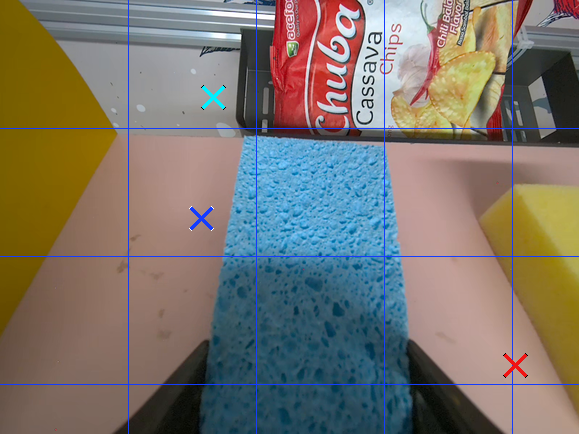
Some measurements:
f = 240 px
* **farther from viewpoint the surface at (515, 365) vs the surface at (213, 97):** The surface at (213, 97)
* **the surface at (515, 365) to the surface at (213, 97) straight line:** 442 mm
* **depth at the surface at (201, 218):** 140 mm
